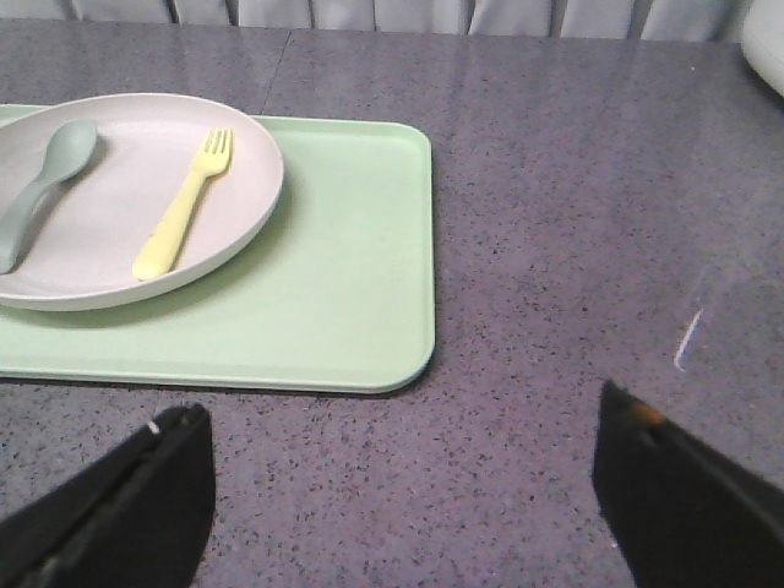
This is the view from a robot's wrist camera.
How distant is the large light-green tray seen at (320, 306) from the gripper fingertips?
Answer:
9.6 inches
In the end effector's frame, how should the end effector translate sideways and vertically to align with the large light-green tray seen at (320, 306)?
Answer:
left 1.8 inches; down 2.7 inches
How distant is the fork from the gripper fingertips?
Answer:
12.0 inches
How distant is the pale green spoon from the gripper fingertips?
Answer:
16.9 inches
